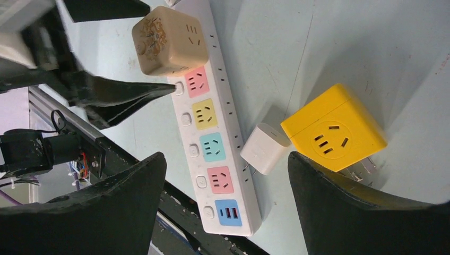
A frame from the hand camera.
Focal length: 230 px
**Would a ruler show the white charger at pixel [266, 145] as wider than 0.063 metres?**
No

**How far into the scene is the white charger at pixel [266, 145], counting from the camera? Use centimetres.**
24.7 centimetres

